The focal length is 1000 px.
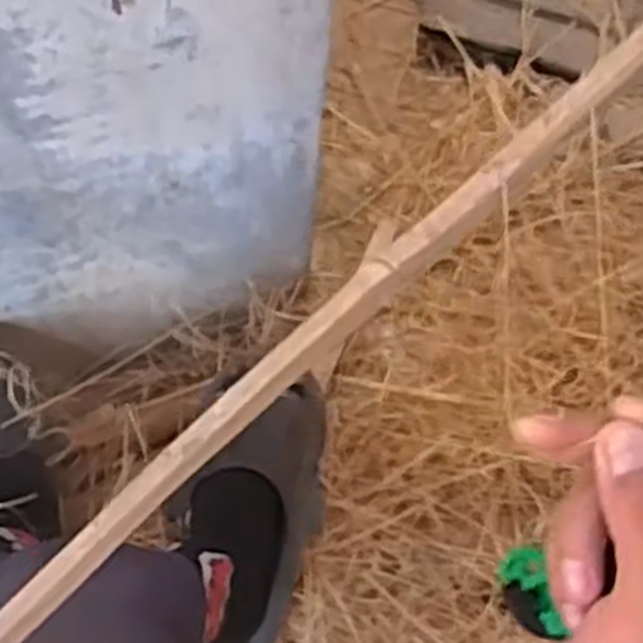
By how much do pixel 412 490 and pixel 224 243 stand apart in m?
0.303

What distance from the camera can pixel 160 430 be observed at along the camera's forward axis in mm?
1027

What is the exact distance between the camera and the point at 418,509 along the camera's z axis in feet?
3.159

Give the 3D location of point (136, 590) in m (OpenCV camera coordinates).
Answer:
(-0.120, 0.174, 0.635)

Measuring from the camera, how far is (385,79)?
1.373m

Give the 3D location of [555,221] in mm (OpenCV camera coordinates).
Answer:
(284, -121, 1255)

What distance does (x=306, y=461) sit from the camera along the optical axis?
0.889 metres

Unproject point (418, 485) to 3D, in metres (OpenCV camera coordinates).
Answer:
(0.092, 0.160, 0.974)

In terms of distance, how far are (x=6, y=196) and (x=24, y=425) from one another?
0.215 metres

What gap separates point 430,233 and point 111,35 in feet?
1.606

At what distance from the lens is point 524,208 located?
123.9 centimetres

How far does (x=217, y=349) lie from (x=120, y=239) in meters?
0.174

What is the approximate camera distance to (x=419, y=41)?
142.7 cm

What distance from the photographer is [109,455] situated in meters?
1.002

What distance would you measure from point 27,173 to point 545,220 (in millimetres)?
655

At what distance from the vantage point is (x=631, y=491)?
304 mm

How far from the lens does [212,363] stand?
3.429ft

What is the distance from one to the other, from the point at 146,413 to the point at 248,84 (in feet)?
1.183
